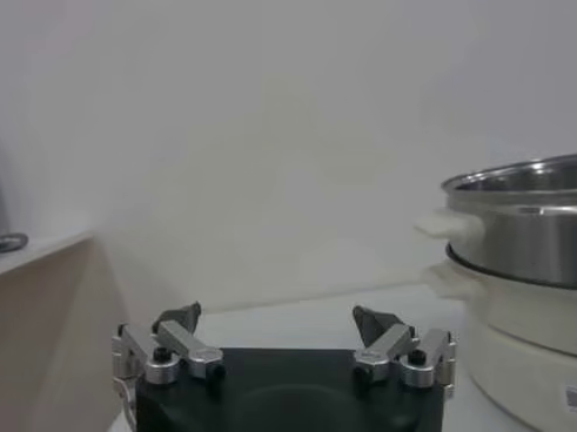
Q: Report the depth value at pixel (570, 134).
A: Approx. 71.4 centimetres
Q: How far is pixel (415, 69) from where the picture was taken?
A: Approx. 71.1 centimetres
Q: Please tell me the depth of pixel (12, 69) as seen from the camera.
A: Approx. 73.1 centimetres
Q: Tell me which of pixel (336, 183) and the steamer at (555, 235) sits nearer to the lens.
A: The steamer at (555, 235)
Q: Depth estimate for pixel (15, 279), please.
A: Approx. 79.2 centimetres
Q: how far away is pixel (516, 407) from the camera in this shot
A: Approx. 36.1 centimetres
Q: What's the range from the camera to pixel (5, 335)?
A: Approx. 81.4 centimetres
